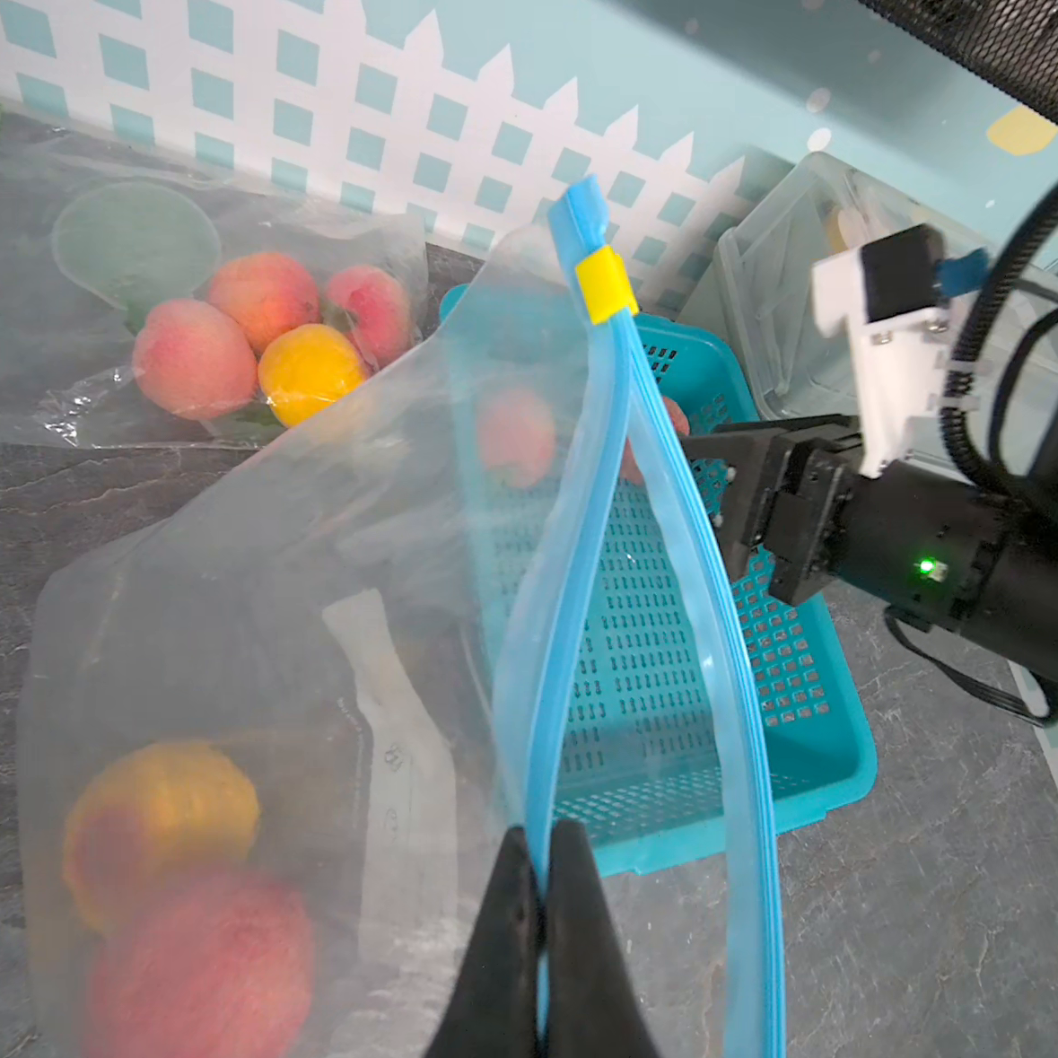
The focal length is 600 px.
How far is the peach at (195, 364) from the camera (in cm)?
35.7
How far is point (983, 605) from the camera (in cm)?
22.5
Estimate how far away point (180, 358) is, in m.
0.363
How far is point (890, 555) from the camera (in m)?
0.244
